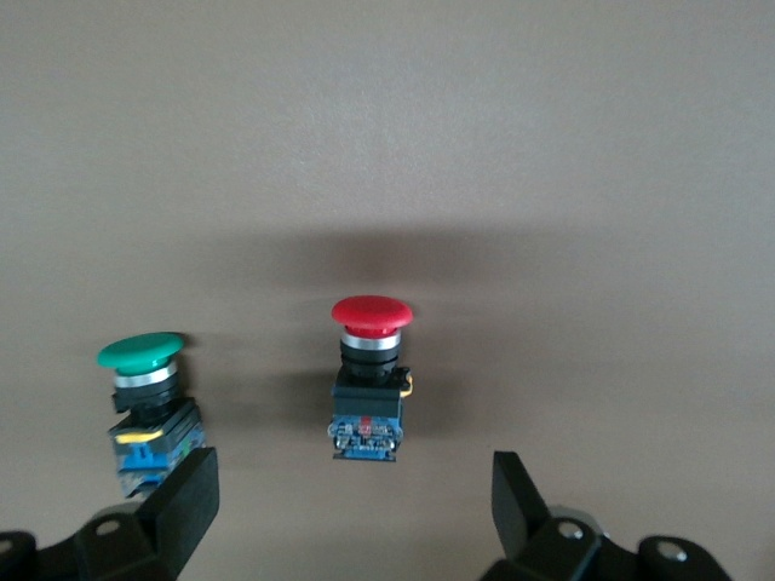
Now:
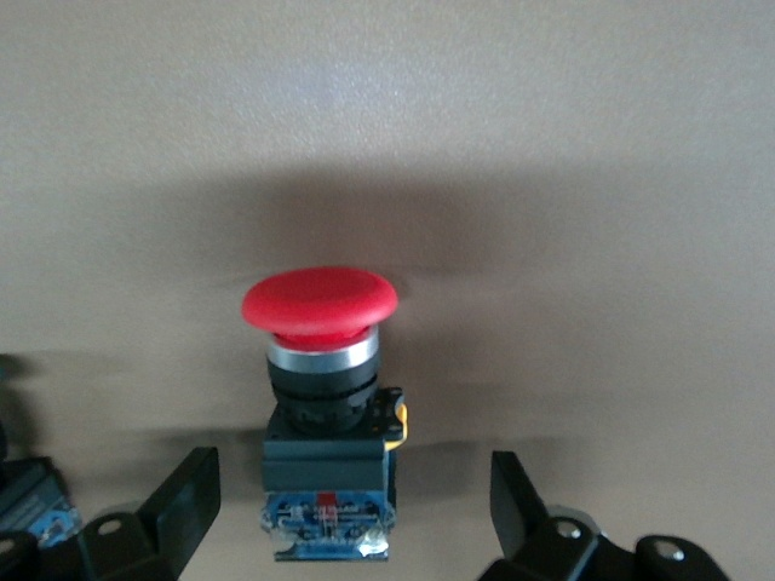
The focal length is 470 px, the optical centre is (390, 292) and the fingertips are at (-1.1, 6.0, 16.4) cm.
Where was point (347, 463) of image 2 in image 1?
[379, 401]
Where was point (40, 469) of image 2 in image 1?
[189, 404]
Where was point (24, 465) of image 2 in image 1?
[182, 401]
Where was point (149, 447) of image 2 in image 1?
[257, 394]
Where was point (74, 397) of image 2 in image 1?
[216, 361]
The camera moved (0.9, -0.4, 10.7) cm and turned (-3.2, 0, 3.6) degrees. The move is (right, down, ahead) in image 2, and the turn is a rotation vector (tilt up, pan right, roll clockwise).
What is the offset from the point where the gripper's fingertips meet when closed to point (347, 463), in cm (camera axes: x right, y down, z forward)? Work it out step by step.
In image 1: (379, 401)
Lens distortion: small
Without the rotation = (379, 401) rotated by (3.2, 0, -3.6) degrees = (385, 374)
Parallax in y = 374 − 463 = -89 px
Pixels from centre = 374 − 292 = 82 px
Depth = (focal length × move down − pixels from centre × move ahead) ÷ parallax = (470 × (-0.4) − 82 × 10.7) ÷ (-89) = (-188 − 877.4) ÷ (-89) = -1065.4 ÷ (-89) = 12.0 cm
Right of the camera = (x − centre x) × depth ÷ focal length = (347 − 390) × 12.0 ÷ 470 = -1.1 cm
Down from the camera = (y − centre y) × depth ÷ focal length = (463 − 292) × 12.0 ÷ 470 = 4.4 cm
From the fingertips = (right, down, depth) − fingertips = (-1.1, 4.4, 12.0) − (-1.1, 6.0, 16.4) = (0.0, -1.6, -4.4) cm
Between the fingers? no
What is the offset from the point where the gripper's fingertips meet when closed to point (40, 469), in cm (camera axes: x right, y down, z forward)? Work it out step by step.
In image 1: (189, 404)
Lens distortion: small
Without the rotation = (189, 404) rotated by (3.2, 0, -3.6) degrees = (198, 389)
Parallax in x = 198 − 40 = 158 px
Pixels from centre = 198 − 390 = -192 px
Depth = (focal length × move right − pixels from centre × move ahead) ÷ parallax = (470 × 0.9 − (-192) × 10.7) ÷ 158 = (423 − (-2054.4)) ÷ 158 = 2477.4 ÷ 158 = 15.7 cm
Right of the camera ≈ -11.9 cm
Down from the camera ≈ 5.9 cm
From the fingertips = (right, down, depth) − fingertips = (-11.9, 5.9, 15.7) − (-1.1, 6.0, 16.4) = (-10.8, -0.1, -0.7) cm
Between the fingers? no
